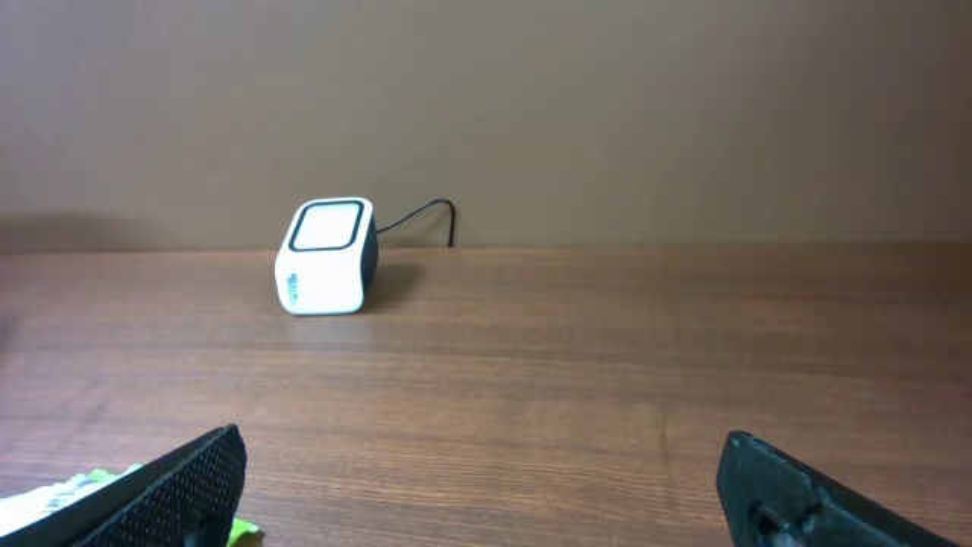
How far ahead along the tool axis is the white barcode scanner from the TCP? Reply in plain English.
14.6 inches ahead.
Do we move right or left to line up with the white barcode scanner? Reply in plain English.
Should be left.
